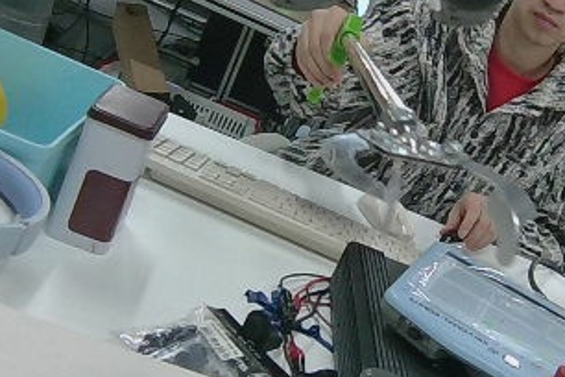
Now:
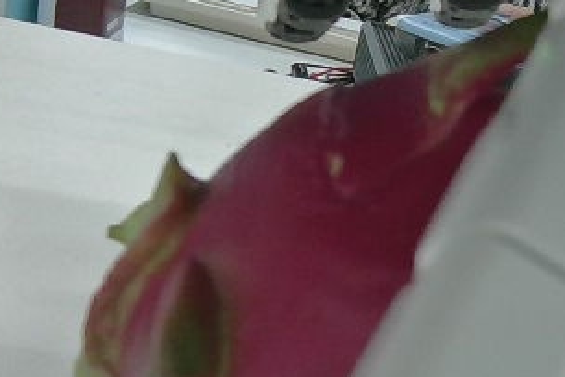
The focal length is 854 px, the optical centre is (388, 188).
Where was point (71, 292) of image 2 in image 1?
out of view
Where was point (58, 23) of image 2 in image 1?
[70, 221]
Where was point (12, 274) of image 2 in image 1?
out of view
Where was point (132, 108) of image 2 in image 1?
out of view
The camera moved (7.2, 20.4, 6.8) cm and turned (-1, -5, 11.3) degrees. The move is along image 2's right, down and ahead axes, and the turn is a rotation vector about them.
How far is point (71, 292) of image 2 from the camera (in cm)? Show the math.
Same point in image 1: out of view, so can't triangulate
Depth by eye ≈ 24.0 cm
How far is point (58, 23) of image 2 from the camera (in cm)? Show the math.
Same point in image 1: (70, 221)
Lens distortion: small
Without the rotation = (70, 221) rotated by (1, 5, -11.3) degrees = (163, 258)
Shift in y = 258 - 23 = 235 px
Pixels from centre = 258 - 188 = 70 px
Depth = (focal length · move down - pixels from centre · move ahead) / shift = (854 · 20.4 - 70 · 6.8) / 235 = (17421.6 - 476) / 235 = 16945.6 / 235 = 72.1 cm
